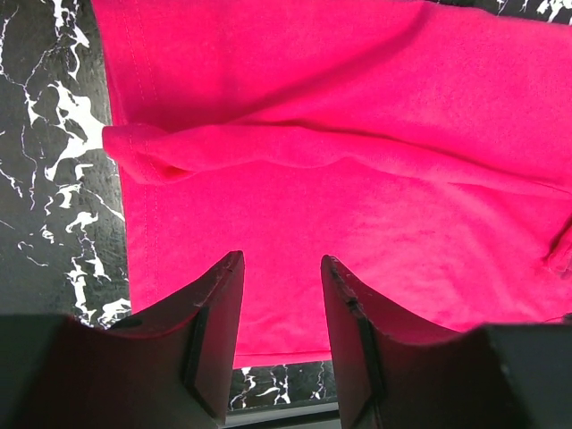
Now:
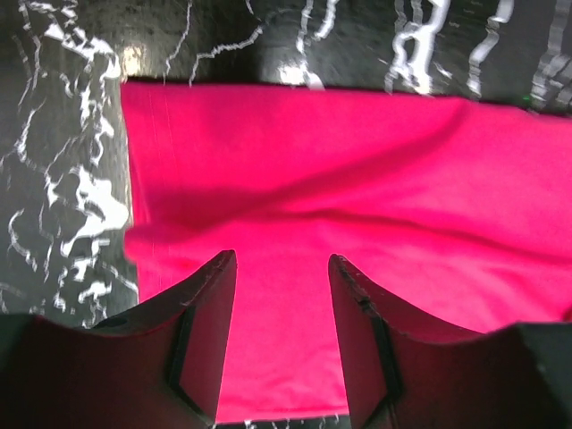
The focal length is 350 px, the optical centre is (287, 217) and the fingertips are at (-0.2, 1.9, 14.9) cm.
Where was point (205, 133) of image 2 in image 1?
[176, 35]
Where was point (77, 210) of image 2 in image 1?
[58, 129]
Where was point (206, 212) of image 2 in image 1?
[185, 123]
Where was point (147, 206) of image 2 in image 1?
[124, 112]
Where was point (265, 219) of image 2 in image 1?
[243, 126]
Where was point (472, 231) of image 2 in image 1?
[449, 146]
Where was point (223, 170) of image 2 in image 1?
[197, 76]
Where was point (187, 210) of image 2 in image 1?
[165, 122]
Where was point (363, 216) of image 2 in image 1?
[340, 128]
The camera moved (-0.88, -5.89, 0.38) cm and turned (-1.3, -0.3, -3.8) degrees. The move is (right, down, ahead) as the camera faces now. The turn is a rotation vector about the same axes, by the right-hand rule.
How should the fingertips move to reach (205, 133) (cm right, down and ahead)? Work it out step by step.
Same point in image 1: (176, 35)
Lens distortion: small
Without the rotation = (176, 35) rotated by (1.3, 0.3, 3.8) degrees = (189, 18)
Parallax in y = 18 - 133 = -115 px
Pixels from centre = 18 - 217 = -199 px
Depth = (focal length * move down - pixels from centre * move ahead) / parallax = (350 * (-5.89) - (-199) * 0.38) / (-115) = (-2061.5 - (-75.62)) / (-115) = -1985.88 / (-115) = 17.3 cm
Right of the camera = (x - centre x) * depth / focal length = (205 - 287) * 17.3 / 350 = -4.1 cm
Down from the camera = (y - centre y) * depth / focal length = (133 - 217) * 17.3 / 350 = -4.2 cm
From the fingertips = (right, down, depth) - fingertips = (-4.1, -4.2, 17.3) - (-0.2, 1.9, 14.9) = (-3.9, -6.1, 2.4) cm
Would closing now pinch that exact spot? no
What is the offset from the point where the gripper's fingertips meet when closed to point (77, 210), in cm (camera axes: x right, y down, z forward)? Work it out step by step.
Same point in image 1: (58, 129)
Lens distortion: small
Without the rotation = (58, 129) rotated by (1.3, 0.3, 3.8) degrees = (66, 106)
Parallax in y = 106 - 210 = -104 px
Pixels from centre = 106 - 217 = -111 px
Depth = (focal length * move down - pixels from centre * move ahead) / parallax = (350 * (-5.89) - (-111) * 0.38) / (-104) = (-2061.5 - (-42.18)) / (-104) = -2019.32 / (-104) = 19.4 cm
Right of the camera ~ -11.8 cm
Down from the camera ~ -0.4 cm
From the fingertips = (right, down, depth) - fingertips = (-11.8, -0.4, 19.4) - (-0.2, 1.9, 14.9) = (-11.6, -2.3, 4.5) cm
Would closing now pinch that exact spot? no
